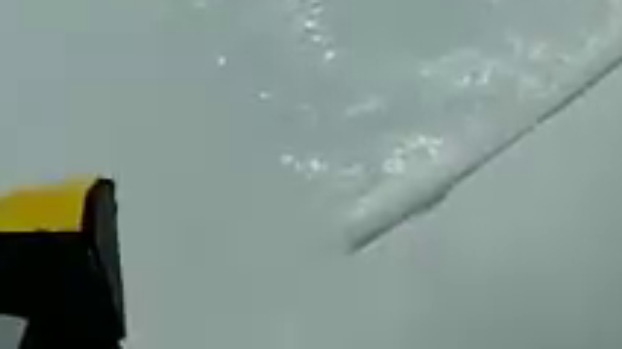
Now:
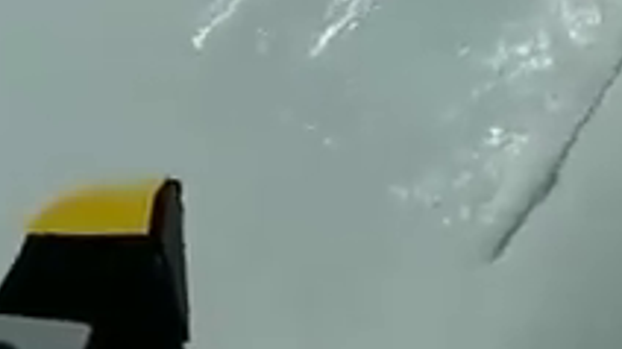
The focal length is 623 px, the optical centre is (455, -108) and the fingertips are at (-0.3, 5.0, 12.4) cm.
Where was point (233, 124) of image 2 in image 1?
[154, 59]
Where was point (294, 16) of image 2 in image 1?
out of view
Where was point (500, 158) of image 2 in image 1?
[398, 162]
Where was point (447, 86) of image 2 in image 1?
[374, 85]
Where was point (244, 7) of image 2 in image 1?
out of view
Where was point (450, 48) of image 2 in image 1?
[393, 52]
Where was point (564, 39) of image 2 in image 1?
[505, 76]
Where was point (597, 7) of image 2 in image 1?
[547, 58]
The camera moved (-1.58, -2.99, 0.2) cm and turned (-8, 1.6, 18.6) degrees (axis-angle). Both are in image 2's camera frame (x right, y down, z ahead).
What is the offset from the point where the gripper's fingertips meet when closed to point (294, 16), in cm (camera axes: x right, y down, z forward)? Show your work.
In image 1: out of view, so can't triangulate
Depth ≈ 32.3 cm
Right of the camera ≈ -8.7 cm
Down from the camera ≈ 6.6 cm
From the fingertips = (right, down, depth) - fingertips = (-8.7, 6.6, 32.3) - (-0.3, 5.0, 12.4) = (-8.4, 1.6, 19.9) cm
If I closed now, would that point be between the fingertips? no
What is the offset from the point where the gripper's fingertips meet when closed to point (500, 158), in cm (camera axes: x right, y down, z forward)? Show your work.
In image 1: (398, 162)
Lens distortion: significant, but it mostly cancels in the depth
Corrected for the turn = (398, 162) rotated by (8, -1.6, -18.6) degrees = (455, 72)
Parallax in y = 72 - 158 = -86 px
Pixels from centre = 72 - (-108) = 180 px
Depth = (focal length * move down - pixels from centre * move ahead) / parallax = (623 * (-2.99) - 180 * 0.2) / (-86) = (-1862.77 - 36) / (-86) = -1898.77 / (-86) = 22.1 cm
Right of the camera ≈ 1.7 cm
Down from the camera ≈ 10.1 cm
From the fingertips = (right, down, depth) - fingertips = (1.7, 10.1, 22.1) - (-0.3, 5.0, 12.4) = (2.0, 5.1, 9.7) cm
If I closed now, would that point be between the fingertips? no
